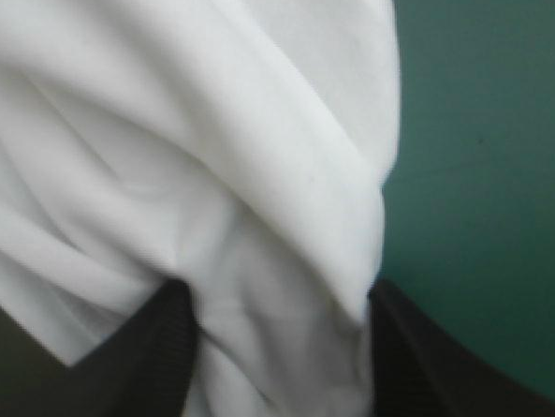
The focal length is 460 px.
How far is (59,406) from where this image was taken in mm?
67

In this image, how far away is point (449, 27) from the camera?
11.7cm

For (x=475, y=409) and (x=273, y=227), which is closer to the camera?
(x=475, y=409)

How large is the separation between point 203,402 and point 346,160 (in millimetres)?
76

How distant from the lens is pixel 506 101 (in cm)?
12.1

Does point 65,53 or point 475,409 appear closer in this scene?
point 475,409

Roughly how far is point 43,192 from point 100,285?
2.6cm

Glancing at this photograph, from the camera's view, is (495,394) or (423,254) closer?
(495,394)

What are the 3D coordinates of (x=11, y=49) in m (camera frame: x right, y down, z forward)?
(-0.060, -0.036, 0.105)

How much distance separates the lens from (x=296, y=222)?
0.109m

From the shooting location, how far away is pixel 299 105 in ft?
0.362

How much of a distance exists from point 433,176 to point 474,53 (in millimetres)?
33

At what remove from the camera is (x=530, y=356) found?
134mm

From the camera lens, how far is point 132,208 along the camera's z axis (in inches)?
4.48

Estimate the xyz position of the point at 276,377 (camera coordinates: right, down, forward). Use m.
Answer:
(0.000, 0.044, 0.123)

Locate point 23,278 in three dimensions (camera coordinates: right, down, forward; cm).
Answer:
(-6.5, 1.8, 12.0)

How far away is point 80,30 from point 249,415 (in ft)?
0.342

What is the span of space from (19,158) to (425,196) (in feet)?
0.338

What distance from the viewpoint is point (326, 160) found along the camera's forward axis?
0.366 feet

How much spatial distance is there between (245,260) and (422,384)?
52 mm

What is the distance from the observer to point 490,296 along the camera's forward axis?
13.0 cm
